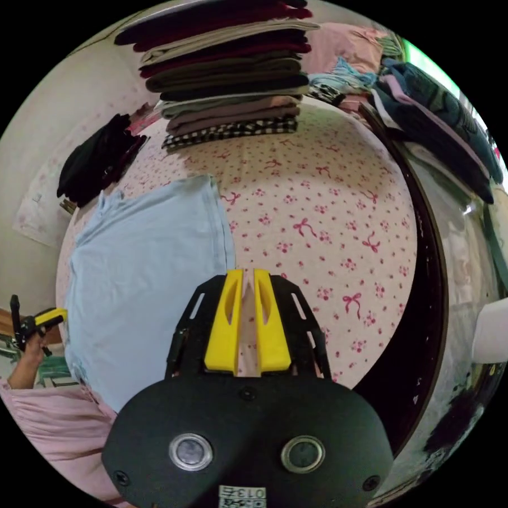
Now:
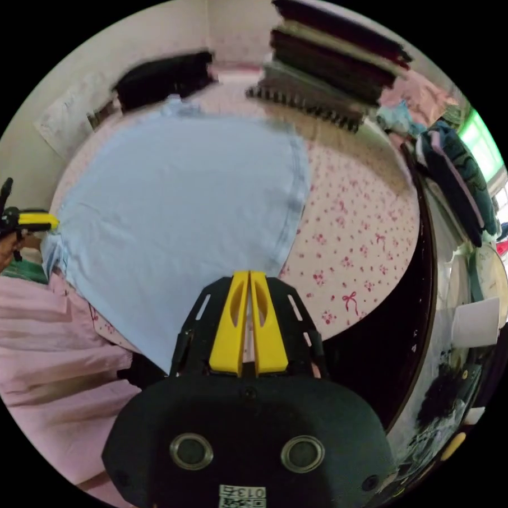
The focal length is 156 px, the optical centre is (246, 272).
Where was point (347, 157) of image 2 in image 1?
[288, 180]
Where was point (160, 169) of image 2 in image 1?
[112, 294]
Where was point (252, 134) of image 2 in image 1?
[171, 215]
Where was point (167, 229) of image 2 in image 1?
[133, 360]
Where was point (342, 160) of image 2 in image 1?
[281, 191]
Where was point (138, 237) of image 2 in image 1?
[120, 366]
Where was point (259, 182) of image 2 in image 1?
[182, 294]
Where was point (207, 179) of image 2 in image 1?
[143, 304]
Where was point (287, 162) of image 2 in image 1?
[208, 244]
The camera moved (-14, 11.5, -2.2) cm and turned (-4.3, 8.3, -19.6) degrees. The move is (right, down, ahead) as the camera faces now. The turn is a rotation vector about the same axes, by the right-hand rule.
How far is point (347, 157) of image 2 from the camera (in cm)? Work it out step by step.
Same point in image 1: (288, 180)
Lens distortion: too large to triangulate
Depth by eye ≈ 24.9 cm
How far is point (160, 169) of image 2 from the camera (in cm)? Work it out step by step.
Same point in image 1: (112, 294)
Lens distortion: too large to triangulate
Depth by eye ≈ 22.2 cm
